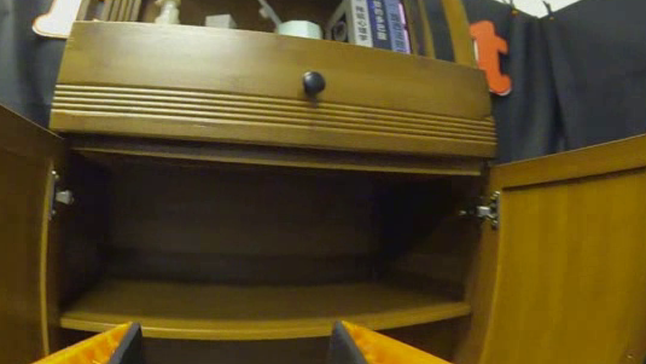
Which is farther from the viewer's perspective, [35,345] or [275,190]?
[275,190]

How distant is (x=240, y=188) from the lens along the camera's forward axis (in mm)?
698

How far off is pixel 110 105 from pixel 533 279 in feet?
1.632

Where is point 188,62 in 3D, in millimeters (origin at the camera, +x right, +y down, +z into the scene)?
(-129, -135, 348)

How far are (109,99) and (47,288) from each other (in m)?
0.219

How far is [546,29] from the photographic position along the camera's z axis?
1.070 metres

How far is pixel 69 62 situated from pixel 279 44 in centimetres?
22.1

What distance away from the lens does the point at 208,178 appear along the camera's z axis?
0.684m

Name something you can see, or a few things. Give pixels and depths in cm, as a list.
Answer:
- inner shelf [263, 306]: 50.1 cm
- wooden shoe cabinet [275, 86]: 37.2 cm

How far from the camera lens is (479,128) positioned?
44.9cm

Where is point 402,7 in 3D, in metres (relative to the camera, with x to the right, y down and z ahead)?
(0.172, -0.375, 0.677)

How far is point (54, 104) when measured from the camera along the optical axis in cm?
29.6

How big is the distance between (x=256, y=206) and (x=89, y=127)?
0.421 meters

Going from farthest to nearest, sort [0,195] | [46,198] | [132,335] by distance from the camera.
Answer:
[46,198], [0,195], [132,335]

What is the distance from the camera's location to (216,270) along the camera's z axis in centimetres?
68.3

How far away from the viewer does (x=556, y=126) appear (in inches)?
41.71

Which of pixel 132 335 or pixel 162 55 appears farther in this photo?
pixel 162 55

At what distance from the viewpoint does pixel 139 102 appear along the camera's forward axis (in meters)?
0.327
